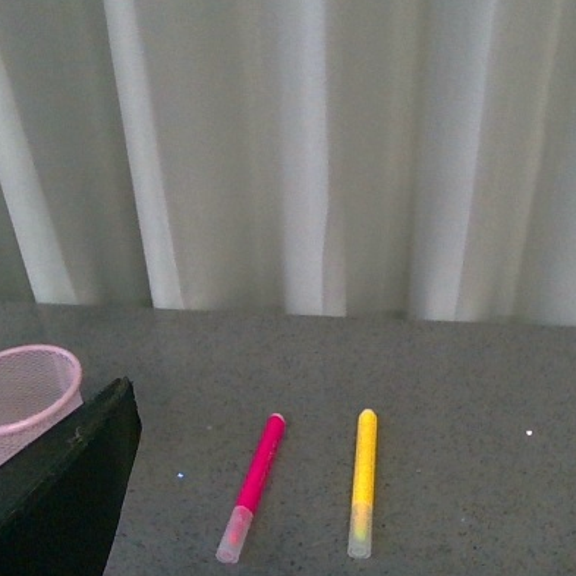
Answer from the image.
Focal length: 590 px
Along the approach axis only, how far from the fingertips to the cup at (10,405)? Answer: Approximately 9.5 inches.
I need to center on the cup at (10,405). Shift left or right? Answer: I'm going with left.
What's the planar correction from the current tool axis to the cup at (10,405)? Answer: Move 9.3 inches to the left and 9.1 inches down.
